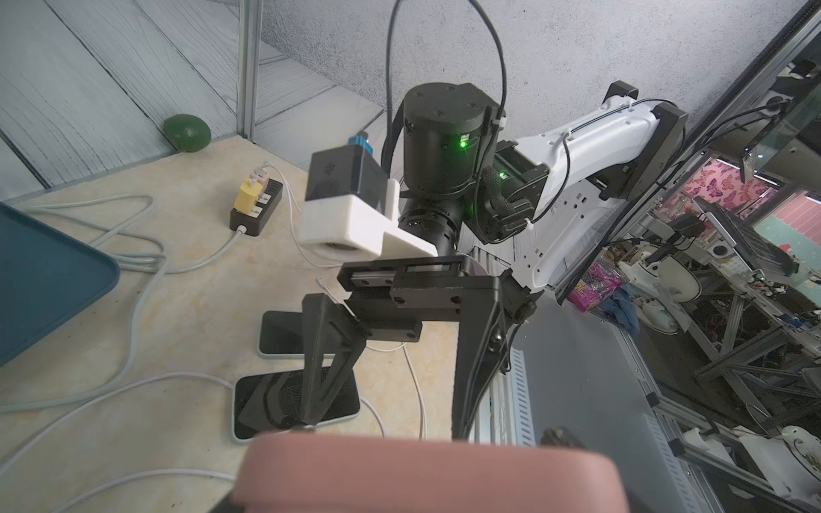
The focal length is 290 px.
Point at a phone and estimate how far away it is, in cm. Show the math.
Position in the image: (280, 330)
Edges: (280, 311), (280, 358)
Size in the image = 358 - 311 = 47 px
Actual size ≈ 6.7 cm
Distance from the camera = focal length × actual size / size in the image = 290 × 6.7 / 47 = 41.3 cm
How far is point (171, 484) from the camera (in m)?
0.27
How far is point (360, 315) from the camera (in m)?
0.23
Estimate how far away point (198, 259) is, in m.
0.43
